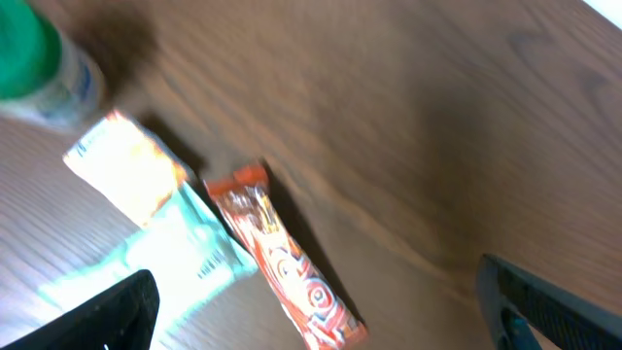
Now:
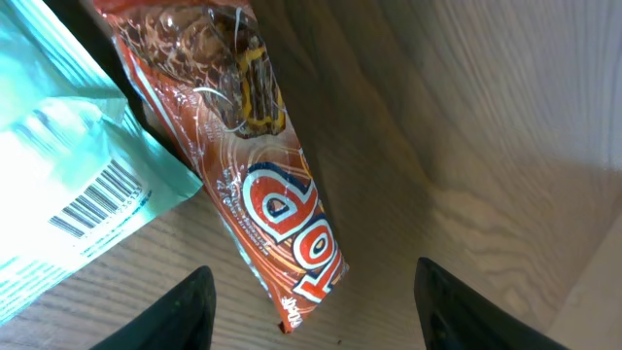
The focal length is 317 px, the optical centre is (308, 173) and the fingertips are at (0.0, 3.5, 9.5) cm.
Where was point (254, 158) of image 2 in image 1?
[272, 244]
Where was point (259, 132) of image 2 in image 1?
[272, 231]
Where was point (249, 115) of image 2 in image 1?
[266, 223]
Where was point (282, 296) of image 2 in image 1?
[304, 332]
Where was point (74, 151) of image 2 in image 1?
[202, 244]
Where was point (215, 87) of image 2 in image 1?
[252, 214]
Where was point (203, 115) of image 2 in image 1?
[250, 227]
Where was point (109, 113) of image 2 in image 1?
[214, 229]
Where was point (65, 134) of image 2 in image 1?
[200, 238]
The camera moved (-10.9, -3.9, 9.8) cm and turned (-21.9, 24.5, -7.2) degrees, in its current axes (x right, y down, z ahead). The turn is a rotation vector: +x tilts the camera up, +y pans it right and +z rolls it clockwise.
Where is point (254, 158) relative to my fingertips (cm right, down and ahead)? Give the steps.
Same point in image 1: (272, 244)
Lens distortion: small
Without the rotation = (272, 244) rotated by (21.9, -24.5, 7.2) degrees = (115, 105)
Shift in x = 115 - 254 = -139 px
Pixels from centre = 115 - 308 = -193 px
Depth = (focal length * move right - pixels from centre * move ahead) / shift = (317 * (-10.9) - (-193) * 9.8) / (-139) = (-3455.3 - (-1891.4)) / (-139) = -1563.9 / (-139) = 11.3 cm
Right of the camera = (x - centre x) * depth / focal length = (254 - 308) * 11.3 / 317 = -1.9 cm
Down from the camera = (y - centre y) * depth / focal length = (158 - 173) * 11.3 / 317 = -0.5 cm
Offset = (right, down, depth) - fingertips = (-1.9, -0.5, 11.3) - (0.0, 3.5, 9.5) = (-1.9, -4.0, 1.8) cm
Between the fingers? no
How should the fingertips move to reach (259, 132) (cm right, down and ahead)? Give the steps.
Same point in image 1: (272, 231)
Lens distortion: small
Without the rotation = (272, 231) rotated by (21.9, -24.5, 7.2) degrees = (115, 90)
Shift in x = 115 - 259 = -144 px
Pixels from centre = 115 - 308 = -193 px
Depth = (focal length * move right - pixels from centre * move ahead) / shift = (317 * (-10.9) - (-193) * 9.8) / (-144) = (-3455.3 - (-1891.4)) / (-144) = -1563.9 / (-144) = 10.9 cm
Right of the camera = (x - centre x) * depth / focal length = (259 - 308) * 10.9 / 317 = -1.7 cm
Down from the camera = (y - centre y) * depth / focal length = (132 - 173) * 10.9 / 317 = -1.4 cm
Offset = (right, down, depth) - fingertips = (-1.7, -1.4, 10.9) - (0.0, 3.5, 9.5) = (-1.7, -4.9, 1.4) cm
Between the fingers? no
